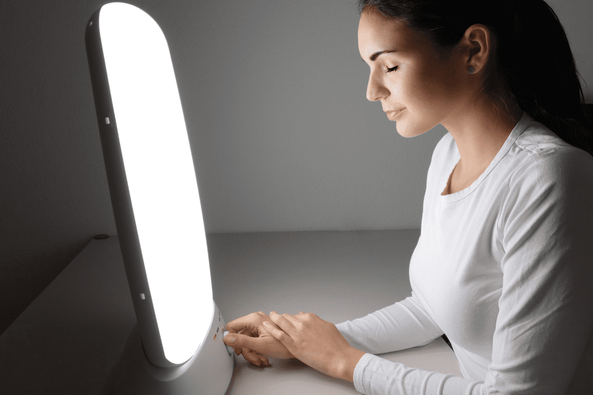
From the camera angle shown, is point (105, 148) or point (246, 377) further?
point (246, 377)

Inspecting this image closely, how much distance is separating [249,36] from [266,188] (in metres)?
0.40

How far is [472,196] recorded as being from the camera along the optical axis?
0.59m

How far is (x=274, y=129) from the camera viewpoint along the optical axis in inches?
46.7

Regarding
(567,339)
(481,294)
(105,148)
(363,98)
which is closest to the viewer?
(105,148)

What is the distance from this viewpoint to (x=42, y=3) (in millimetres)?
1099

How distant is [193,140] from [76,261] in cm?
43

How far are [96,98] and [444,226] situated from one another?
0.49 meters

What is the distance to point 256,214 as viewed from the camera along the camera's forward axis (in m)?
1.26

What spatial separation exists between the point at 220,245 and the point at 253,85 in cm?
43

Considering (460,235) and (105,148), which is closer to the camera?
(105,148)

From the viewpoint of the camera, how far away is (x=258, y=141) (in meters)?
1.20

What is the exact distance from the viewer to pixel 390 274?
1.01 m

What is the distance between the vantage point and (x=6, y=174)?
4.04 feet

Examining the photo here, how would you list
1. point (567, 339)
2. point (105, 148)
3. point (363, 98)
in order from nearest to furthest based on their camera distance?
point (105, 148) < point (567, 339) < point (363, 98)

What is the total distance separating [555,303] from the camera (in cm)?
47

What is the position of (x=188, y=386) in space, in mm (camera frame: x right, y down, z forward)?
(-130, 227, 536)

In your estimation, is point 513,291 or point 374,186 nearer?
point 513,291

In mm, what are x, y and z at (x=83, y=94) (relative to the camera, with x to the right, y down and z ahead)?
(-559, -271, 1169)

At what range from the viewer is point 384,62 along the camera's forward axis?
0.59 meters

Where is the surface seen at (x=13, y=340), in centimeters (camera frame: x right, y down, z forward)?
(-50, 25, 79)

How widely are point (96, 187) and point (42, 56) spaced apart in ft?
1.18

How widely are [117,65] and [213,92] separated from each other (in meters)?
0.77
